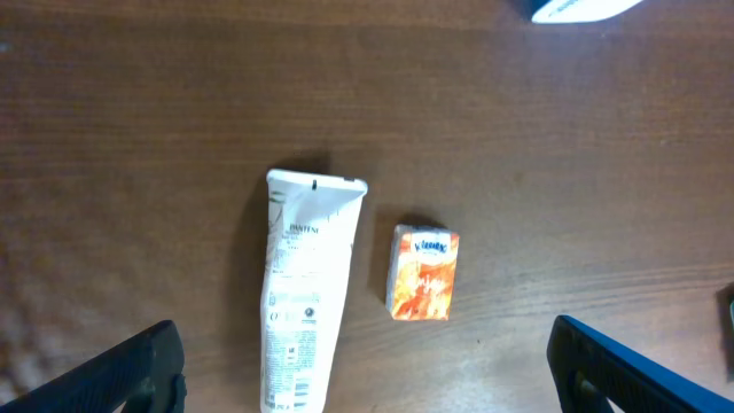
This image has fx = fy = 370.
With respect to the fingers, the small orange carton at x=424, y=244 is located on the right.
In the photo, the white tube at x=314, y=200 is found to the left of the gripper.
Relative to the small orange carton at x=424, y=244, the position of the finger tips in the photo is lower.
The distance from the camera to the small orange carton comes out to 29.9 centimetres.
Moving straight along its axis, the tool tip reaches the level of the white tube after 17.3 centimetres.
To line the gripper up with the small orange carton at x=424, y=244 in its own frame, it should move 4.6 centimetres to the right and 8.6 centimetres down.
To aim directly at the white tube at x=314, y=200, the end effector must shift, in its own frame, down.
